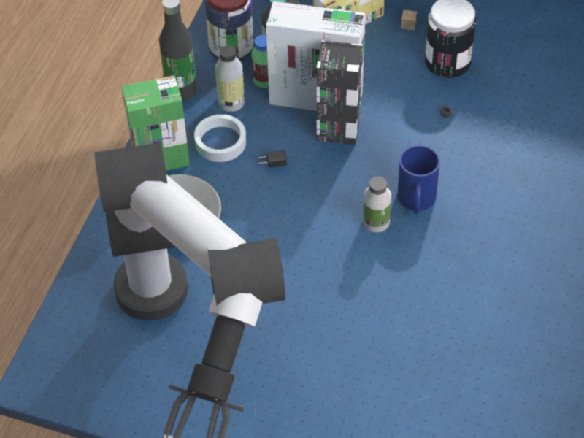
> The surface at (65, 405) vs the cube at pixel (409, 20): is the first one farther from the camera? Yes or no?
No.
> Camera-to-surface at (194, 342) range? Reply in plain English.
Looking through the camera, the surface at (194, 342) is about 7.8 ft away.
> I want to know how far the bottle at pixel (229, 79) is from the camera. Reply in plain English.
The bottle at pixel (229, 79) is at a depth of 8.5 ft.
> I want the one farther from the camera, the surface at (114, 69) or the surface at (158, 126). Reply in plain English.
Out of the surface at (114, 69) and the surface at (158, 126), the one further from the camera is the surface at (114, 69).
> Find the distance between the surface at (399, 200) and the camera. Reply in plain English.
By my estimate, the surface at (399, 200) is 8.3 ft from the camera.
> How far off is the surface at (185, 393) from whoever took this picture? Reply in plain English.
From the lens, the surface at (185, 393) is about 6.8 ft away.
